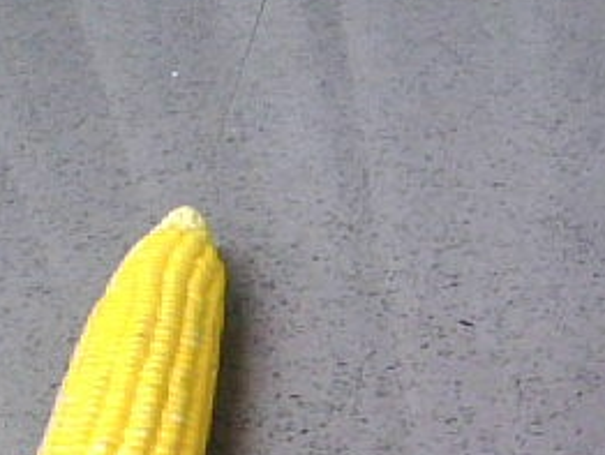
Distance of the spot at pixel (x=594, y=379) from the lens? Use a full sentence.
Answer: Along the camera's viewing axis, the spot at pixel (x=594, y=379) is 394 millimeters out.
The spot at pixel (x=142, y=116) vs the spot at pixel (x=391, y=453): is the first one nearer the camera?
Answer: no
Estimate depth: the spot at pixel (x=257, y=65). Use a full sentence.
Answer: Seen from the camera, the spot at pixel (x=257, y=65) lies at a depth of 633 millimeters.
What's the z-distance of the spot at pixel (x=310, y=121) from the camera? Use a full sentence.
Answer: The camera sees the spot at pixel (x=310, y=121) at a depth of 576 millimeters.
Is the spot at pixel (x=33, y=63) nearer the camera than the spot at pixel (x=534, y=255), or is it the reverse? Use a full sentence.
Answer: Between the spot at pixel (x=33, y=63) and the spot at pixel (x=534, y=255), the lens is nearest to the spot at pixel (x=534, y=255).
